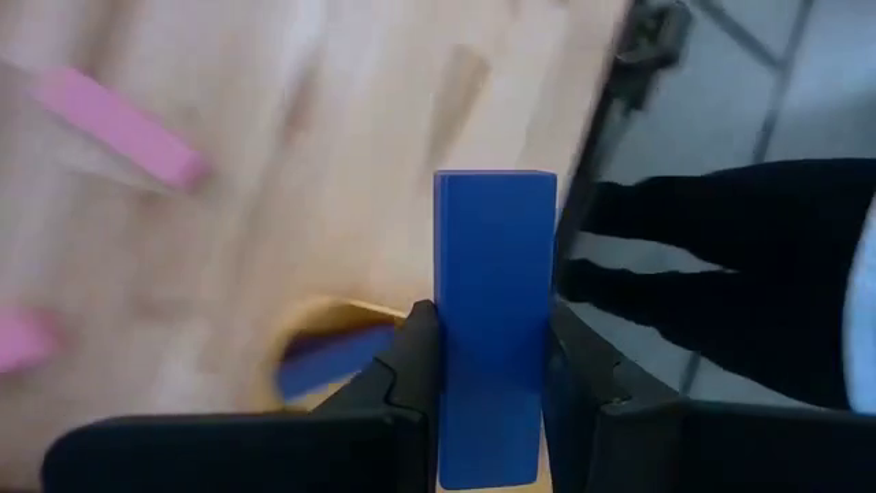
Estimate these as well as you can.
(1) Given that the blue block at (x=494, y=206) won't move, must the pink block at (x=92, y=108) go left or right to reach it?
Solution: right
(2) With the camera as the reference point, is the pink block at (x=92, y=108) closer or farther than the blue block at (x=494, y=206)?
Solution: farther
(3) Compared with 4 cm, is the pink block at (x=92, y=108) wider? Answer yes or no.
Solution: no
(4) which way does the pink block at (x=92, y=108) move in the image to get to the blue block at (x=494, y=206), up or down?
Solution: down
